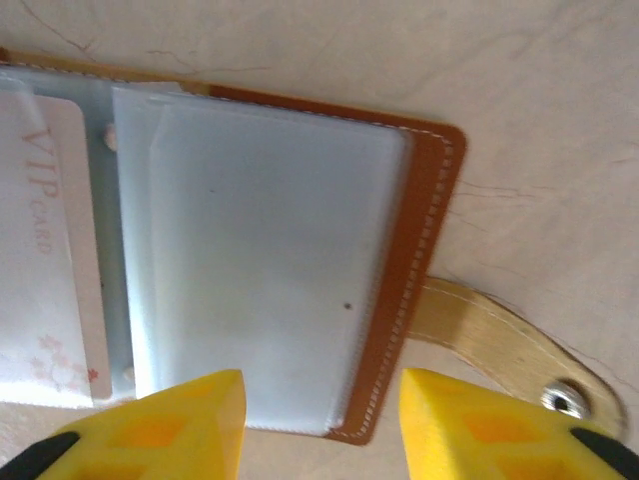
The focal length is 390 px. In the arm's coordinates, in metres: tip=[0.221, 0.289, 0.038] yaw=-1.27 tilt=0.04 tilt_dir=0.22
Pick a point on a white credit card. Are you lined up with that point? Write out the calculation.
White credit card: at (54, 357)
Going straight down, the gripper lands at: (320, 343)
Gap right in the picture: about -0.074 m
Gap up in the picture: about -0.002 m
Picture right, in the arm's axes = (cos(yaw), sin(yaw)) = (cos(-1.27), sin(-1.27)) = (0.296, -0.955)
Picture up, in the arm's axes = (-sin(yaw), cos(yaw)) = (0.955, 0.296)
Move = gap right * picture right + gap up * picture up = -0.074 * (0.296, -0.955) + (-0.002) * (0.955, 0.296) = (-0.024, 0.070) m
New position = tip + move = (0.221, 0.289) + (-0.024, 0.070) = (0.197, 0.359) m
Length of the move = sqrt((-0.024)^2 + 0.070^2) = 0.074 m
Lined up (within 0.02 m)? 0.074 >= 0.02, so no
